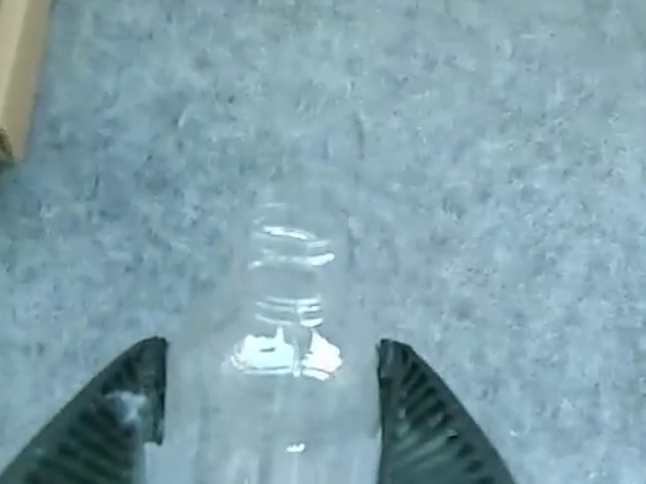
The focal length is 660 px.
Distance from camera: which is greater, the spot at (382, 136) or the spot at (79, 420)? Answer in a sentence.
The spot at (382, 136) is further away.
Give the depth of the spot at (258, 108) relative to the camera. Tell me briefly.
Around 206 millimetres.
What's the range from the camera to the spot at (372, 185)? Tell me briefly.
Maybe 214 millimetres.
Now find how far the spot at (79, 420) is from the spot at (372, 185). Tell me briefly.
Approximately 138 millimetres.
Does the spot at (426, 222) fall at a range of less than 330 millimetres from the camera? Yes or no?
Yes
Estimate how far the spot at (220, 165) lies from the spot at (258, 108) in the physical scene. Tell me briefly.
~22 millimetres
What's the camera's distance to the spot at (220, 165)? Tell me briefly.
About 202 millimetres from the camera.
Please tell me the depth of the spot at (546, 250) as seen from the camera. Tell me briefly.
Approximately 229 millimetres.
